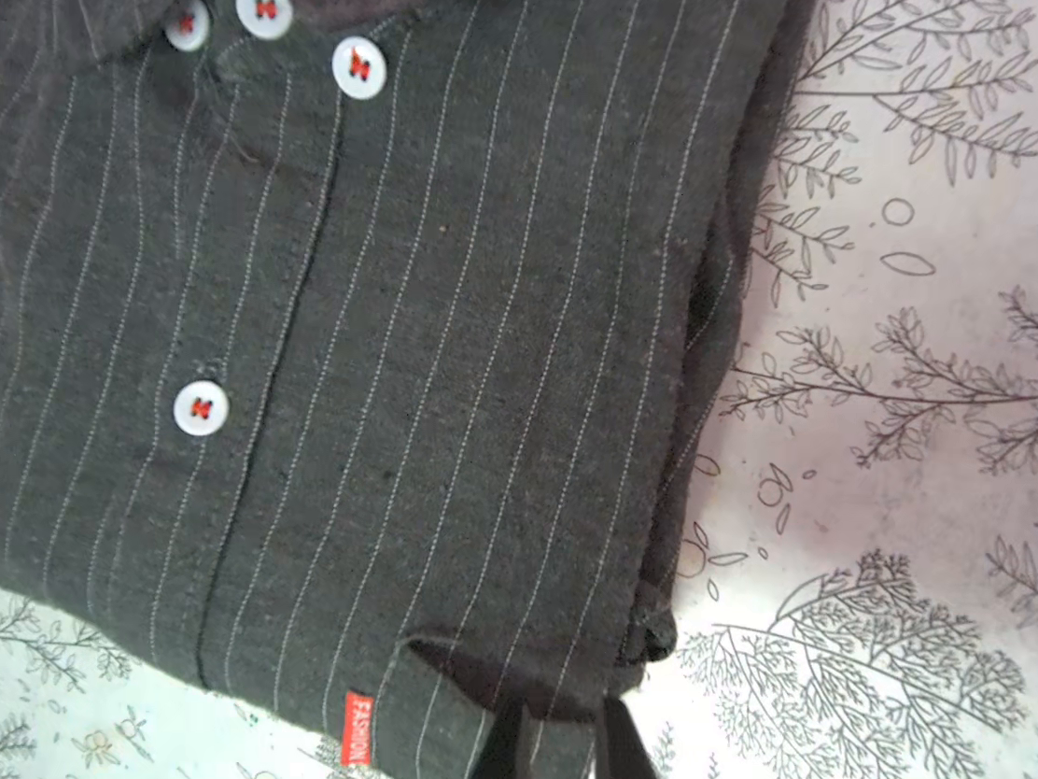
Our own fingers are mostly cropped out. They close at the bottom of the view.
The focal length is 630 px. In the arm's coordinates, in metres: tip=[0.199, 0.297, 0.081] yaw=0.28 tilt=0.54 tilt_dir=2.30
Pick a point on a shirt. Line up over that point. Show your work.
Shirt: at (308, 321)
Going straight down, the gripper lands at: (607, 634)
Offset right in the picture ≈ -0.064 m
Offset up in the picture ≈ 0.063 m
Picture right, in the arm's axes = (cos(yaw), sin(yaw)) = (cos(0.28), sin(0.28)) = (0.961, 0.276)
Picture up, in the arm's axes = (-sin(yaw), cos(yaw)) = (-0.276, 0.961)
Move = offset right × picture right + offset up × picture up = -0.064 × (0.961, 0.276) + 0.063 × (-0.276, 0.961) = (-0.079, 0.043) m
New position = tip + move = (0.199, 0.297) + (-0.079, 0.043) = (0.120, 0.340) m
Distance to move = √((-0.079)² + 0.043²) = 0.090 m
Lined up before moving (within 0.02 m)? 0.090 ≥ 0.02, so no
